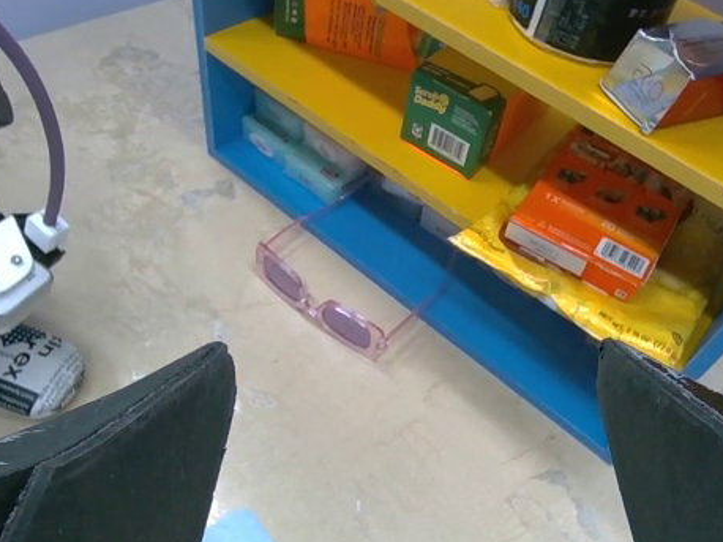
Prompt: Pick the farther one: pixel (565,372) or pixel (57,49).
Response: Pixel (57,49)

Prompt: How far is pixel (491,52) away from pixel (57,49) in cm?
Response: Approx. 61.8 centimeters

Prompt: Tell me the distance between pixel (565,372) and pixel (509,493). I need it in cm.
Response: Approx. 12.4 centimeters

